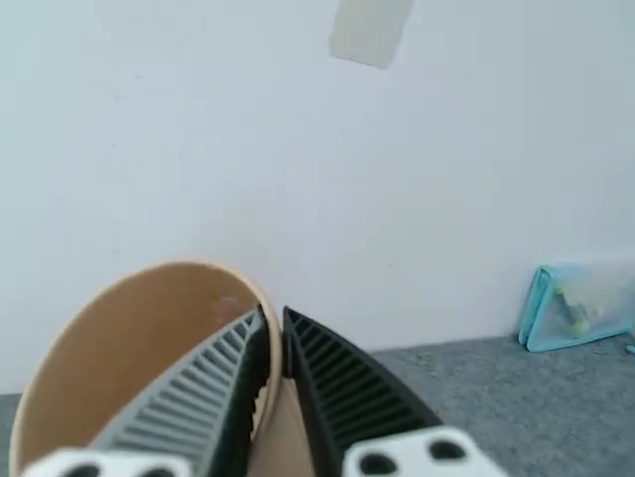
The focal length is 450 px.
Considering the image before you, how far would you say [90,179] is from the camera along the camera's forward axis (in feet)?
1.20

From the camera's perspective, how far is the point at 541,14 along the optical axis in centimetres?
38.6

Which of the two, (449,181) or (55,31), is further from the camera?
(449,181)

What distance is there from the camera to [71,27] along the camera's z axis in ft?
1.02

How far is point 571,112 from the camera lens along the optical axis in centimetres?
45.2

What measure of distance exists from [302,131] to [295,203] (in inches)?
2.84

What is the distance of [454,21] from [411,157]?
4.70 inches

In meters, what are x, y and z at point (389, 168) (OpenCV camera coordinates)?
(0.077, -0.065, 0.434)

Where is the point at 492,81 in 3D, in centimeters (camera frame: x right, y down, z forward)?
(16.6, -13.9, 41.1)

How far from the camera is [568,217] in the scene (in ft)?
1.77

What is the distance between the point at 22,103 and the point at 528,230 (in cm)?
51.5

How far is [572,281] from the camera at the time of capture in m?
0.58

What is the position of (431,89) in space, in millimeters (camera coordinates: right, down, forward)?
(108, -129, 401)

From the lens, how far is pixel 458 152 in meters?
0.44

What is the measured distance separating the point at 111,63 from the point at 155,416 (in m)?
0.30

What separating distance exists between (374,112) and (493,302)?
33.4 centimetres

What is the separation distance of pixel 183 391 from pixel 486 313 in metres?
0.58

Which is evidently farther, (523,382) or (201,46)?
(523,382)

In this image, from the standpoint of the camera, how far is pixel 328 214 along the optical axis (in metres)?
0.45

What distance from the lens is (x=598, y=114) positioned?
0.46m
